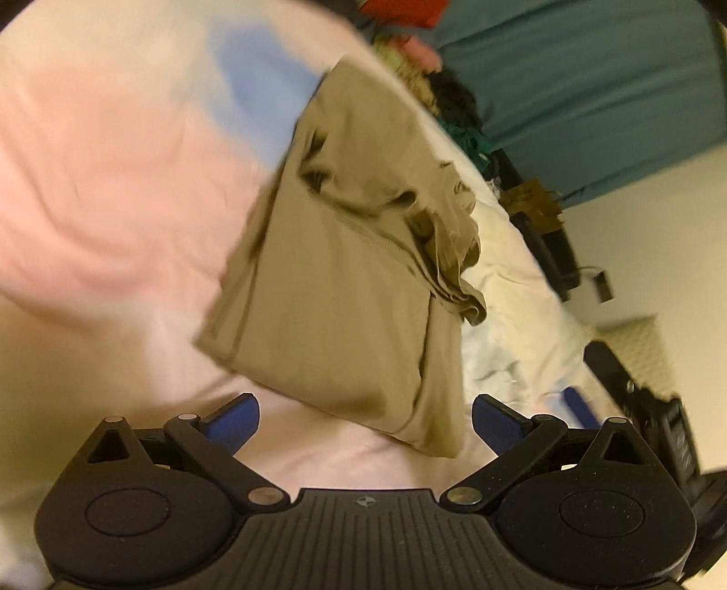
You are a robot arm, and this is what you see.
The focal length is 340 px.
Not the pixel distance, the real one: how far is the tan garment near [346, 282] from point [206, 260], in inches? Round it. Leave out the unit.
3
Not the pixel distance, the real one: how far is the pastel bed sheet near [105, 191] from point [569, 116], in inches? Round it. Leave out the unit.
75
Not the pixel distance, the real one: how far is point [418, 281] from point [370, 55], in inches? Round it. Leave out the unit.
17
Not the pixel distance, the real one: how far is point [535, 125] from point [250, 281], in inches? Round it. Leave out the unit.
71
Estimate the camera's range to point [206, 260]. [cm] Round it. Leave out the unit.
15
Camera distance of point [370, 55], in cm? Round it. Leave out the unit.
43
